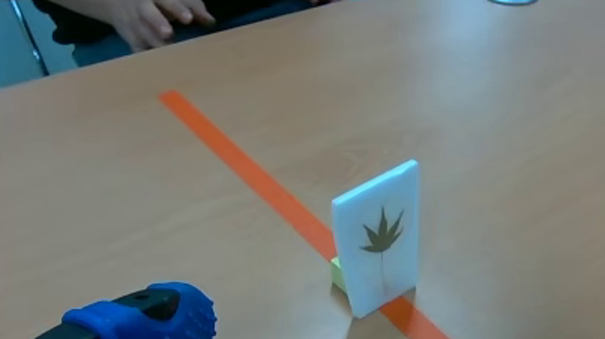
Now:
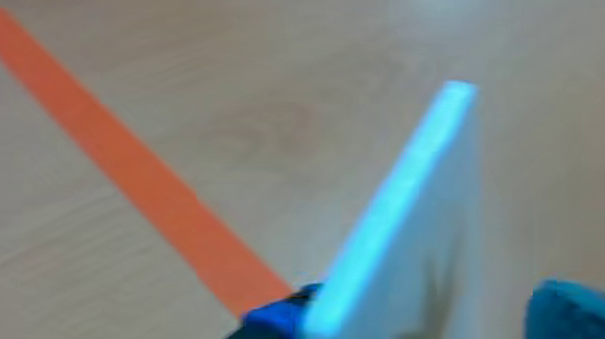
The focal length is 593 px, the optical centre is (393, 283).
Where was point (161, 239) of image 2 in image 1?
[279, 215]
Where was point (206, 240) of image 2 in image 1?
[300, 217]
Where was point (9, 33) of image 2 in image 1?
[185, 107]
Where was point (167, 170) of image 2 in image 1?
[279, 184]
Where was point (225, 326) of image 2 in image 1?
[311, 253]
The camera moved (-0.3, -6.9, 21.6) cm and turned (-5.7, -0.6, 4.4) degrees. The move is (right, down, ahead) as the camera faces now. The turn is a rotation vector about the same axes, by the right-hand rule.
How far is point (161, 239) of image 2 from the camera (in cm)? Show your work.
Match in image 1: (279, 215)
Lens distortion: small
Corrected for the turn = (279, 215) rotated by (5.7, 0.6, -4.4) degrees = (276, 164)
Shift in x = 276 − 161 = 115 px
Pixels from centre = 276 − 393 = -117 px
Depth = (focal length × move right − pixels from centre × move ahead) / shift = (593 × (-0.3) − (-117) × 21.6) / 115 = (-177.9 − (-2527.2)) / 115 = 2349.3 / 115 = 20.4 cm
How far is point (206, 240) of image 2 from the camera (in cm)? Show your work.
Match in image 1: (300, 217)
Lens distortion: small
Corrected for the turn = (300, 217) rotated by (5.7, 0.6, -4.4) degrees = (298, 164)
Shift in x = 298 − 206 = 92 px
Pixels from centre = 298 − 393 = -95 px
Depth = (focal length × move right − pixels from centre × move ahead) / shift = (593 × (-0.3) − (-95) × 21.6) / 92 = (-177.9 − (-2052)) / 92 = 1874.1 / 92 = 20.4 cm
